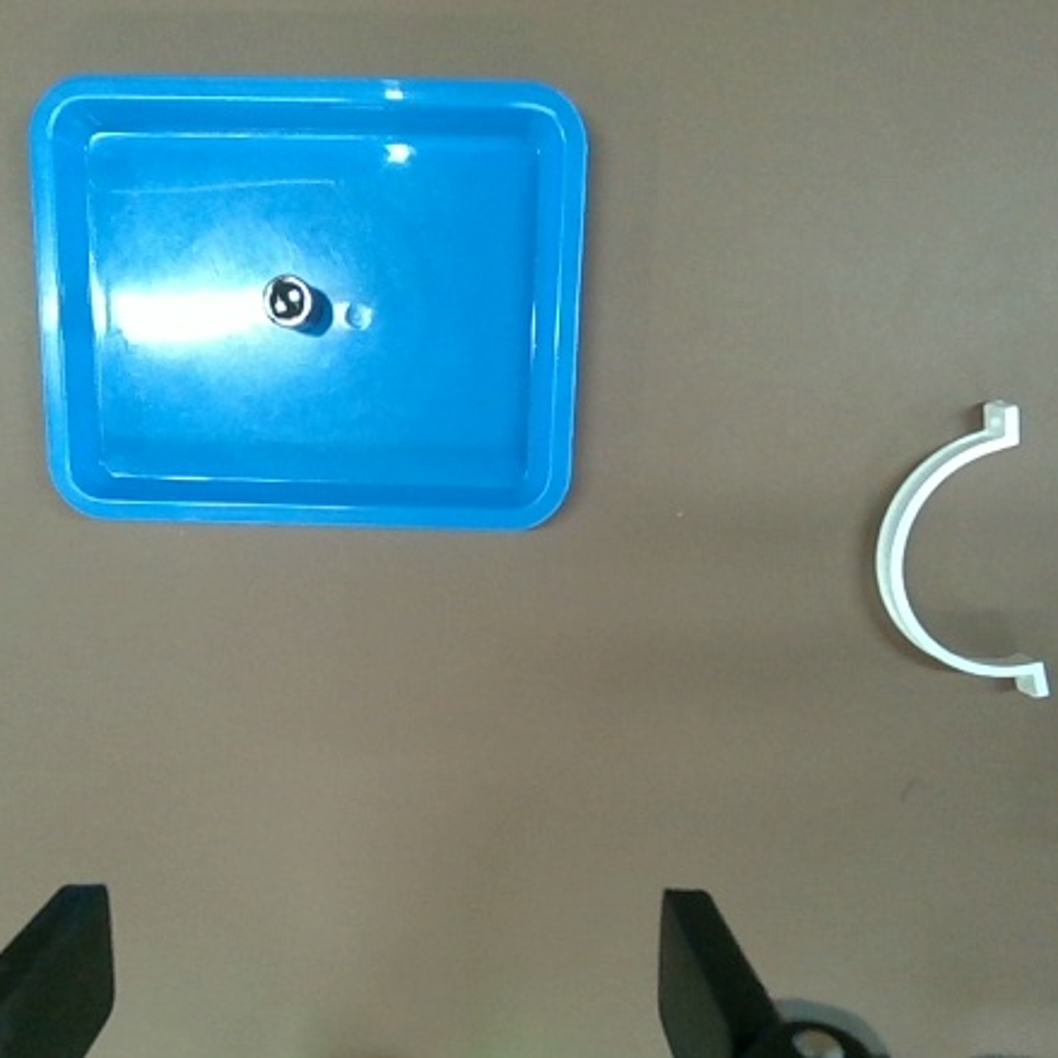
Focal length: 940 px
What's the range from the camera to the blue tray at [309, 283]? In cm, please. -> 59.2 centimeters.
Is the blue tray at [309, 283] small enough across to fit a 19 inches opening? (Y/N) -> Y.
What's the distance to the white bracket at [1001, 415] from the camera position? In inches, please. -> 22.9 inches.
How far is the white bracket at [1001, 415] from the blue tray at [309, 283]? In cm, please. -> 44.4 centimeters.
